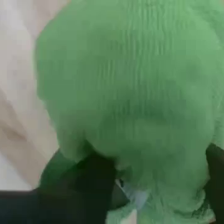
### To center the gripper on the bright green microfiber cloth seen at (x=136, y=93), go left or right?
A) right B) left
B

